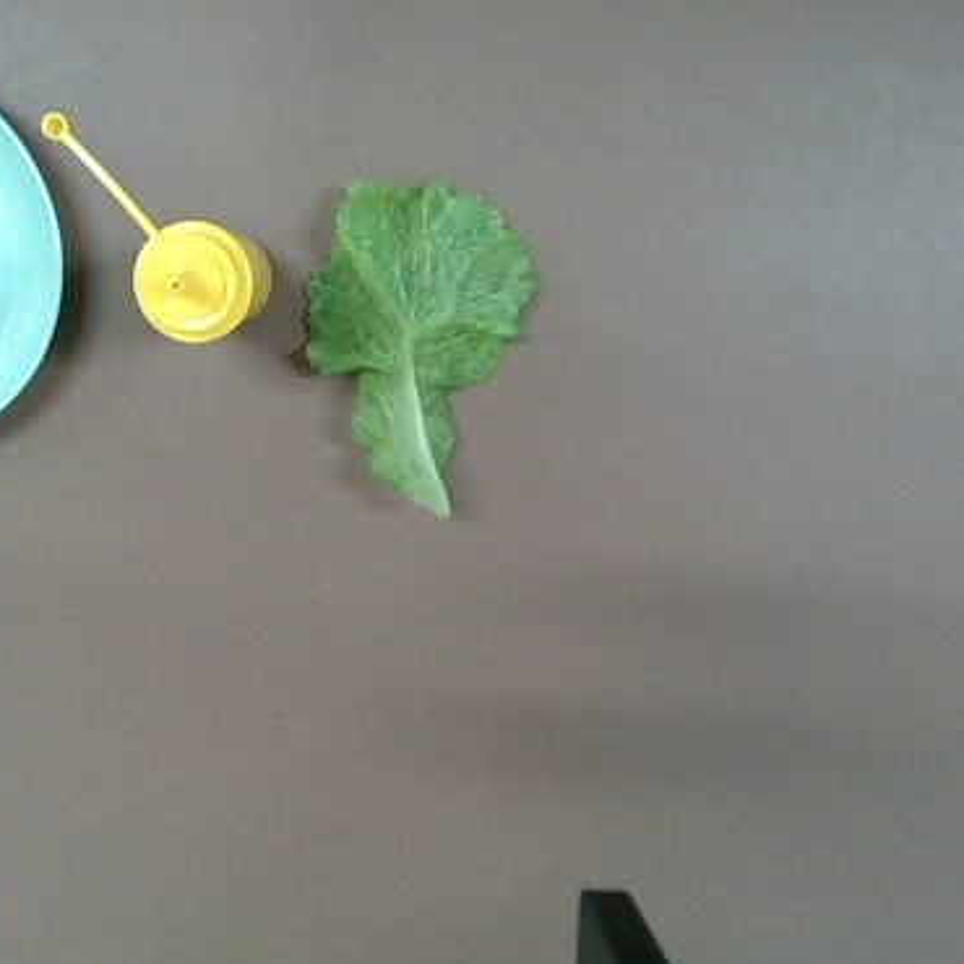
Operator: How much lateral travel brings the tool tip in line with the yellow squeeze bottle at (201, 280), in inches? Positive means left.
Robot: 1.9
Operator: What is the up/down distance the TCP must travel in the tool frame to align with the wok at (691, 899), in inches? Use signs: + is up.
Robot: Not in view.
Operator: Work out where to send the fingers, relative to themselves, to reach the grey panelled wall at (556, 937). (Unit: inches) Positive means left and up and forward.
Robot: Not in this picture.
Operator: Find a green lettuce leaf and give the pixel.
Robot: (415, 308)
